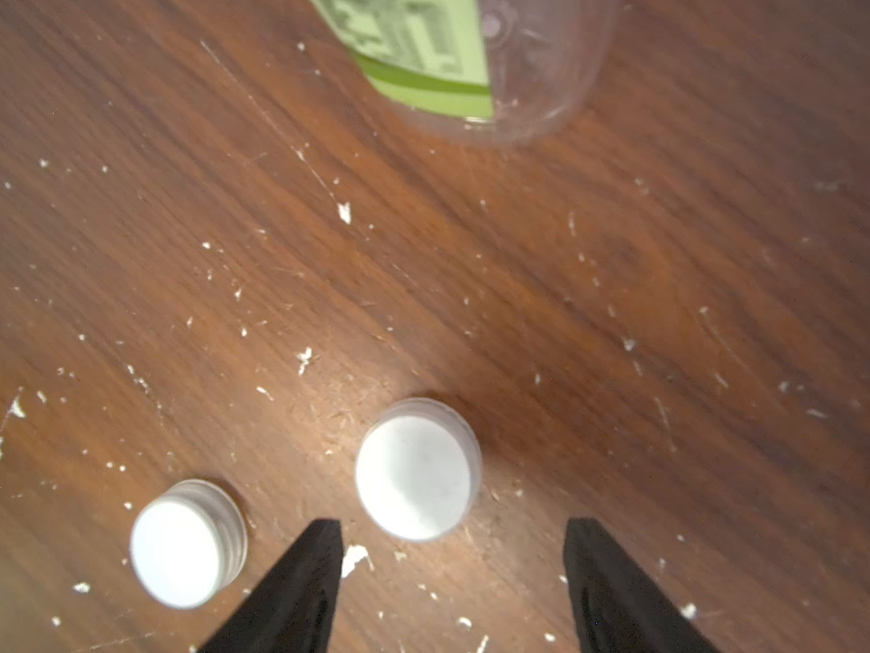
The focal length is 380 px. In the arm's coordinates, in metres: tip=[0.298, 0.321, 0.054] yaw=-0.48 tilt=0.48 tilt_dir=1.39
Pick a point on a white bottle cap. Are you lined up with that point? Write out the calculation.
White bottle cap: at (419, 458)
Spot straight below the gripper: (449, 501)
Offset right in the image: about -0.009 m
Offset up in the image: about 0.011 m
Image right, in the arm's axes = (cos(yaw), sin(yaw)) = (cos(-0.48), sin(-0.48)) = (0.887, -0.462)
Image up, in the arm's axes = (-sin(yaw), cos(yaw)) = (0.462, 0.887)
Move = offset right * image right + offset up * image up = -0.009 * (0.887, -0.462) + 0.011 * (0.462, 0.887) = (-0.003, 0.014) m
Target = tip + move = (0.298, 0.321) + (-0.003, 0.014) = (0.295, 0.335) m
Length of the move = sqrt((-0.003)^2 + 0.014^2) = 0.014 m
Lined up (within 0.02 m)? 0.014 < 0.02, so yes
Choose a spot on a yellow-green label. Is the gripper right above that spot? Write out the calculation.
Yellow-green label: at (404, 23)
Spot straight below the gripper: (449, 501)
Offset right in the image: about -0.003 m
Offset up in the image: about 0.099 m
Image right, in the arm's axes = (cos(yaw), sin(yaw)) = (cos(-0.48), sin(-0.48)) = (0.887, -0.462)
Image up, in the arm's axes = (-sin(yaw), cos(yaw)) = (0.462, 0.887)
Move = offset right * image right + offset up * image up = -0.003 * (0.887, -0.462) + 0.099 * (0.462, 0.887) = (0.043, 0.089) m
Target = tip + move = (0.298, 0.321) + (0.043, 0.089) = (0.341, 0.410) m
Length of the move = sqrt(0.043^2 + 0.089^2) = 0.099 m
Lined up (within 0.02 m)? 0.099 >= 0.02, so no
